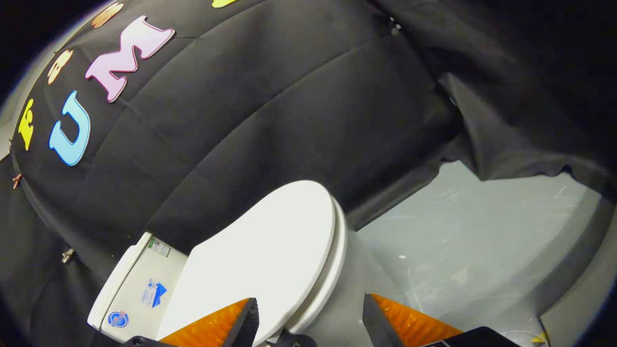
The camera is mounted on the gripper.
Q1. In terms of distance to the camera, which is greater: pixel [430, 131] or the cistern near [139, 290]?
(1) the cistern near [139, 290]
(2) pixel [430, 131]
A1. 2

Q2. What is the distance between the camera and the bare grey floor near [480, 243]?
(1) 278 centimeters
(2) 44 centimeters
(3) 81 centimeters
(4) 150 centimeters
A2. 2

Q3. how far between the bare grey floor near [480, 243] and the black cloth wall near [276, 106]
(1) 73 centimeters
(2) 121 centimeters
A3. 1

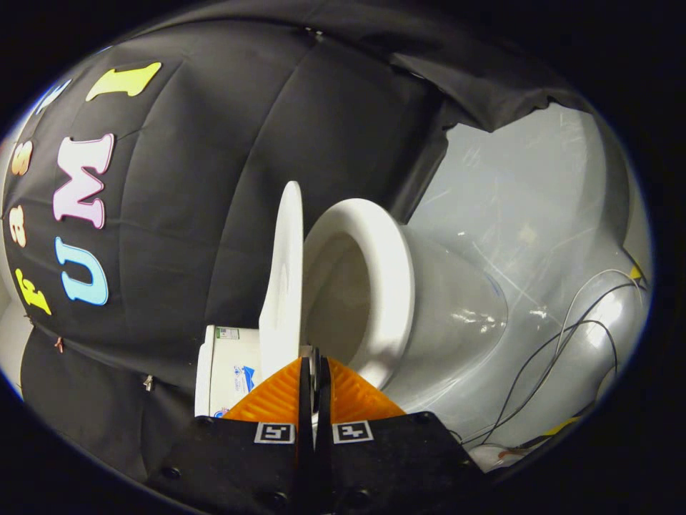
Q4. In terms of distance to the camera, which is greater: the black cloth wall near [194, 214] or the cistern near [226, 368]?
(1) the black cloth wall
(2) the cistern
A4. 1

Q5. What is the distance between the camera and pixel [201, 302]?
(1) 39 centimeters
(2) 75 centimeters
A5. 2

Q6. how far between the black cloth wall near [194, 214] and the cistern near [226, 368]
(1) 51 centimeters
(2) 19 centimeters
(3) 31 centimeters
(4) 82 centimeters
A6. 1

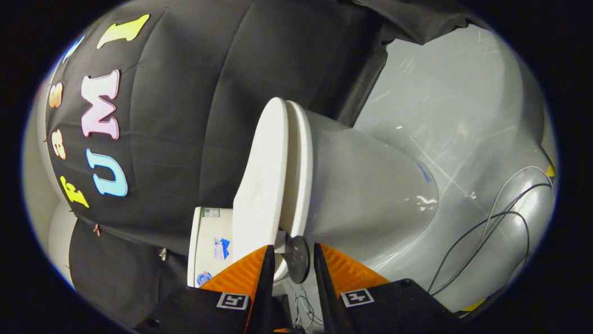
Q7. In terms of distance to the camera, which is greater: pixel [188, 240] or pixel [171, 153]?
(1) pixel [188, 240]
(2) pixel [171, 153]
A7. 1

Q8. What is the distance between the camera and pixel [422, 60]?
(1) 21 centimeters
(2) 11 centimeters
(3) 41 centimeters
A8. 3

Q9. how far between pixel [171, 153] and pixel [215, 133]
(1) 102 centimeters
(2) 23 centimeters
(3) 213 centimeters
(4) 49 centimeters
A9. 2

